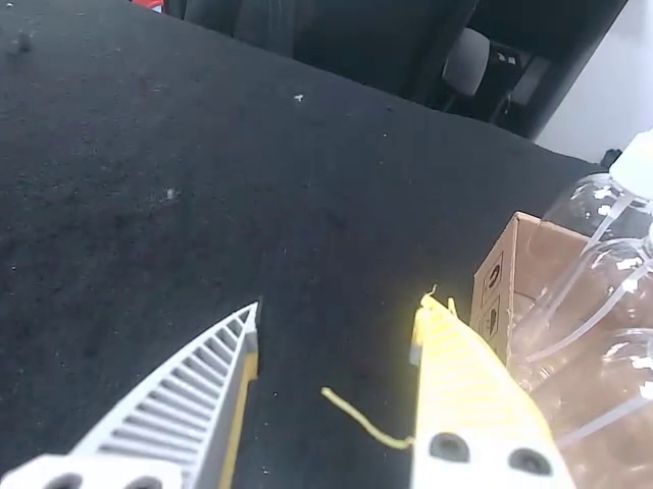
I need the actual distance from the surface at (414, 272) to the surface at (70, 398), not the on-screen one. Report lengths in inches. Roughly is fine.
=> 9 in
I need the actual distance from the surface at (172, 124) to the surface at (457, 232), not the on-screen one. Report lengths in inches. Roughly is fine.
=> 10 in
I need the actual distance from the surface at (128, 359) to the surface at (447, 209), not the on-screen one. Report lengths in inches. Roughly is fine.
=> 11 in
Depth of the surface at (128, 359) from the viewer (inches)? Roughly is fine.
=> 10 in
